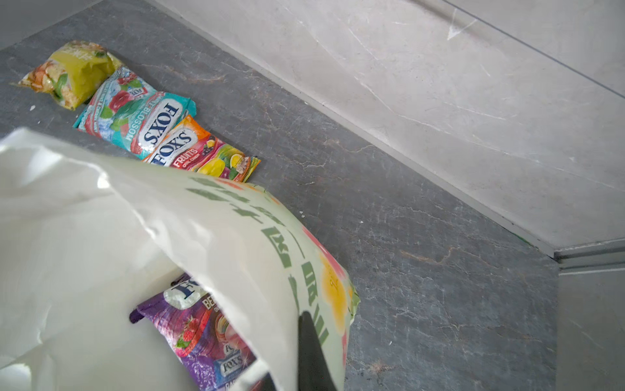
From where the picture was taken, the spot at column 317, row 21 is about 37.0 cm away.
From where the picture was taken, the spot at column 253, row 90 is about 45.8 cm away.
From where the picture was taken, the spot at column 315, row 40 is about 39.5 cm away.
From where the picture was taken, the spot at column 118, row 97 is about 37.0 cm away.
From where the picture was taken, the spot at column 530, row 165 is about 35.5 cm away.
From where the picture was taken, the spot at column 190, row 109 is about 40.1 cm away.
